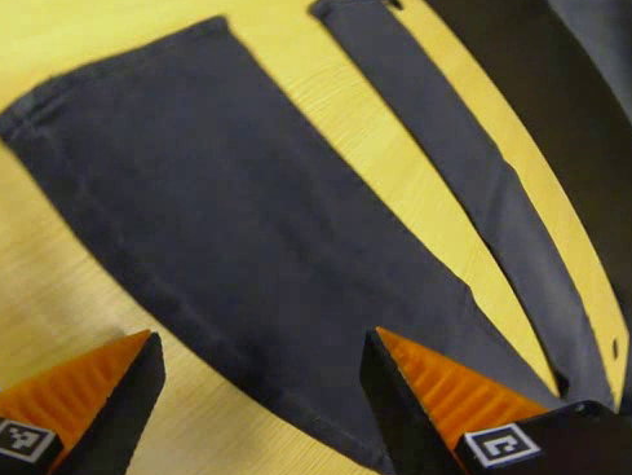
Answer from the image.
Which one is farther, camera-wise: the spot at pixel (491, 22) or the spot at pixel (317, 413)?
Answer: the spot at pixel (491, 22)
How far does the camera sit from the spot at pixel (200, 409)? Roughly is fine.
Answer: roughly 17cm
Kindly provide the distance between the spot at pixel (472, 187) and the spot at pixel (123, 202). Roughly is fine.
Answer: roughly 32cm
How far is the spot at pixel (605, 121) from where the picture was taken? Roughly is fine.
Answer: roughly 55cm
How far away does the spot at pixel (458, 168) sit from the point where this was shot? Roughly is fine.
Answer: roughly 38cm
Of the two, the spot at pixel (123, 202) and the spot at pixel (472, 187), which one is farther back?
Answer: the spot at pixel (472, 187)
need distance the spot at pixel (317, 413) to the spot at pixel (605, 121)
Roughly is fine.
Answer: roughly 68cm
